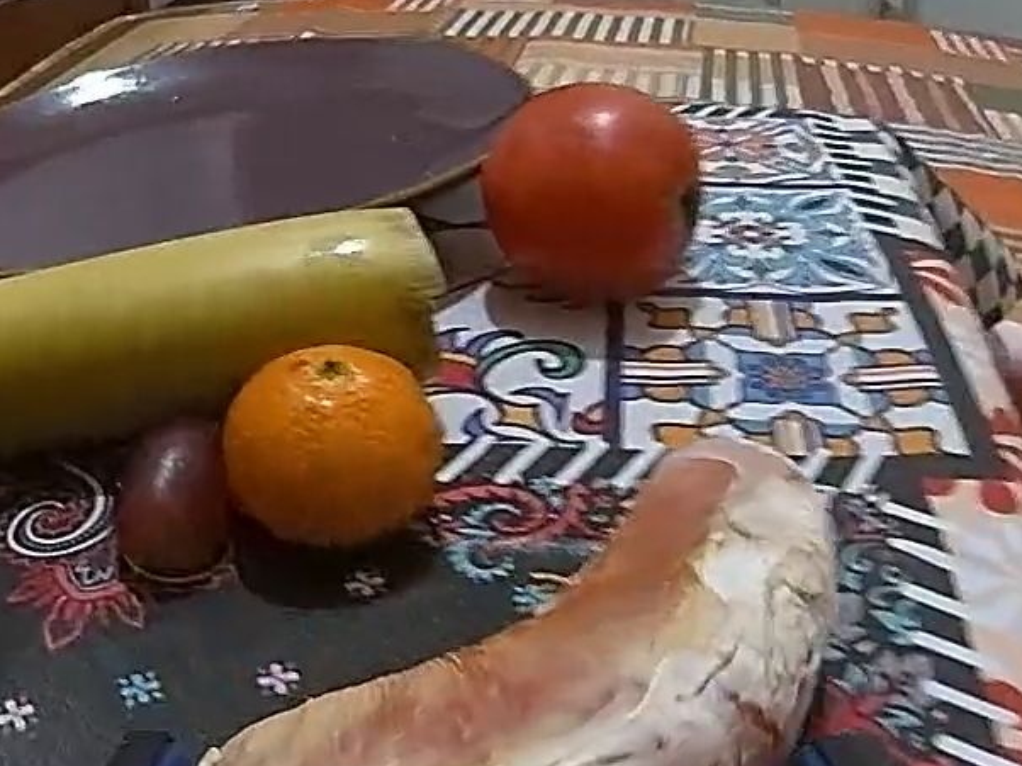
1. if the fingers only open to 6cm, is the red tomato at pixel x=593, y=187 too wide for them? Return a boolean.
false
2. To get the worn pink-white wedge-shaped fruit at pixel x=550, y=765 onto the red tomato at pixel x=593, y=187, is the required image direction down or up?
up
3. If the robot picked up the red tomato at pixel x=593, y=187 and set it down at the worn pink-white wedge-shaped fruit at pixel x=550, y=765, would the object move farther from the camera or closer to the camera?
closer
